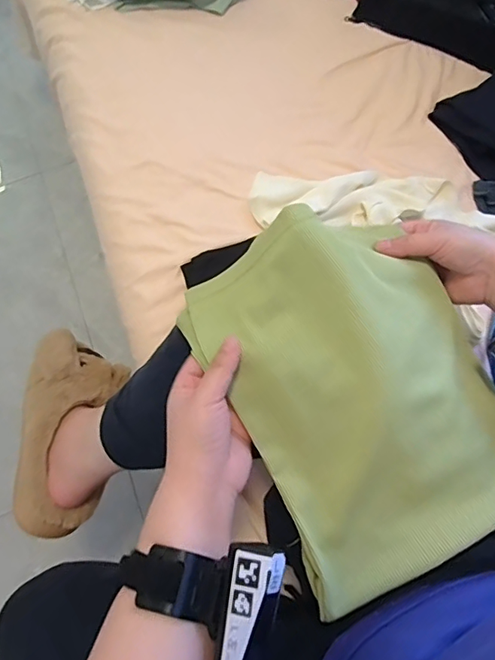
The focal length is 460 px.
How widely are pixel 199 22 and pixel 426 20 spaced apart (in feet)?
1.285

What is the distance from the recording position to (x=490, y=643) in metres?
0.258

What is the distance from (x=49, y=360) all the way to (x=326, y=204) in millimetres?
437

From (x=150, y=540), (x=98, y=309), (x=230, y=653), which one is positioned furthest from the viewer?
(x=98, y=309)

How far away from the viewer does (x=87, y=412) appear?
0.645 metres

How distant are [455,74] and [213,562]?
0.798m

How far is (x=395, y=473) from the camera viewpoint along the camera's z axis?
36.7cm

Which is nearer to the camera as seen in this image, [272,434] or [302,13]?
[272,434]

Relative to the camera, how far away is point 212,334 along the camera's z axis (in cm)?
40.2

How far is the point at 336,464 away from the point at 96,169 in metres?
0.569

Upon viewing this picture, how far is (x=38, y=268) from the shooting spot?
1.149 meters

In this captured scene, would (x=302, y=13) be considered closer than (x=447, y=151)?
No

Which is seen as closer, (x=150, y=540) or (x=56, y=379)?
(x=150, y=540)

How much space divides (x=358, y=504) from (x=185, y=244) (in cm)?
39.8

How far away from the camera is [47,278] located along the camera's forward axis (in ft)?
3.756

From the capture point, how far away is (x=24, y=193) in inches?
49.33

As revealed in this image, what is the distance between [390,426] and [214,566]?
0.161 meters

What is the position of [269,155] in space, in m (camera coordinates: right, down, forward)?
(0.035, -0.270, 0.687)

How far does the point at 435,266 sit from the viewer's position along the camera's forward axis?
434mm

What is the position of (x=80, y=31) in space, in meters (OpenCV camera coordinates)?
(-0.297, -0.532, 0.774)

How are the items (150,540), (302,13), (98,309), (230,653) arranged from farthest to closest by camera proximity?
1. (98,309)
2. (302,13)
3. (150,540)
4. (230,653)

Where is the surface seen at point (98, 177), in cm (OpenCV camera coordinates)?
(-22.9, -23.7, 69.6)

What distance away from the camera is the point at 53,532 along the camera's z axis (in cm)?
62.0
